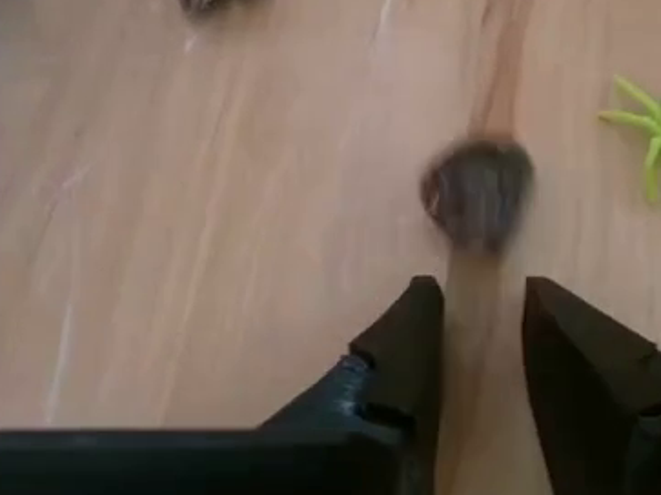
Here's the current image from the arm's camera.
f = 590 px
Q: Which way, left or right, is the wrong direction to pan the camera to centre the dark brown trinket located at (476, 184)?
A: left
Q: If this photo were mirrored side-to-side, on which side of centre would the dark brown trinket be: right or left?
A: left
